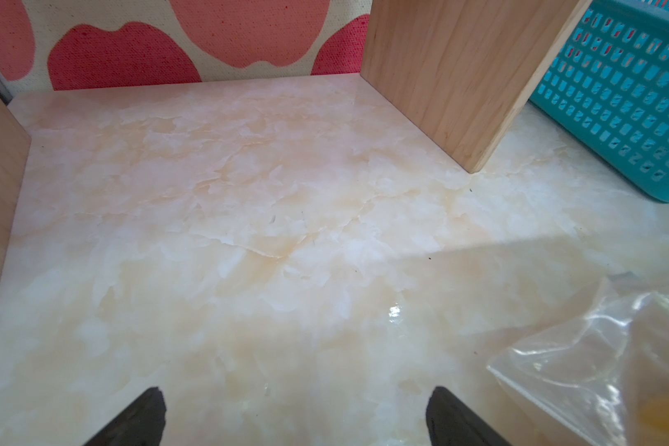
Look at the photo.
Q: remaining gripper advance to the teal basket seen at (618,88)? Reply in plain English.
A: Along the gripper's pointing direction, the teal basket seen at (618,88) lies ahead of the fingertips by 21 cm.
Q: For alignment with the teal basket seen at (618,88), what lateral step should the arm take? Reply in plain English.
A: The off-center distance of the teal basket seen at (618,88) from the gripper centerline is 28 cm right.
